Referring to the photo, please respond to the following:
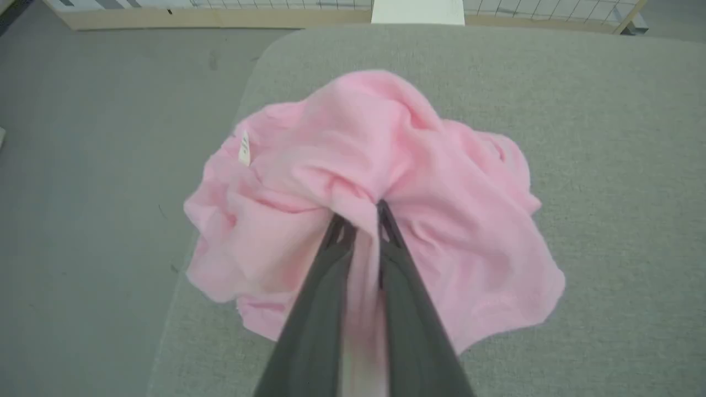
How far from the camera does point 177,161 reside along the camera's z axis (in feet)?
1.989

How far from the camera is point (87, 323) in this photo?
478 mm

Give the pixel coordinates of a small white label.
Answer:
(244, 148)

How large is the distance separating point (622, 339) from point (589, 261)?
4.5cm

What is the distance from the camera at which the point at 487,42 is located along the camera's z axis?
24.5cm

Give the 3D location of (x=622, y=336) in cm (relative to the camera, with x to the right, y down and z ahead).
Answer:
(15.6, 8.4, 14.4)

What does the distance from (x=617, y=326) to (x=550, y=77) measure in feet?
0.618

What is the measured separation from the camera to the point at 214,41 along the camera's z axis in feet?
2.562

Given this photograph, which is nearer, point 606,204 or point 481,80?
point 606,204

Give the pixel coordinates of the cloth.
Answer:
(453, 220)

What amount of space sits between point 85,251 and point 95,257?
28 mm

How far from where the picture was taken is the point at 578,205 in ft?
0.570

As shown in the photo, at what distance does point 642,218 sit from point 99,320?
2.484 ft

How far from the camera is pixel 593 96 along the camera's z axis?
0.211 meters

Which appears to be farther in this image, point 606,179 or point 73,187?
point 73,187

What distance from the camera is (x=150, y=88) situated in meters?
0.731

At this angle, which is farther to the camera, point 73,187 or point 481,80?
point 73,187

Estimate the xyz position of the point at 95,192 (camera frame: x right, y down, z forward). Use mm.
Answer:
(-573, 9, 597)

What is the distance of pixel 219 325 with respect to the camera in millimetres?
169
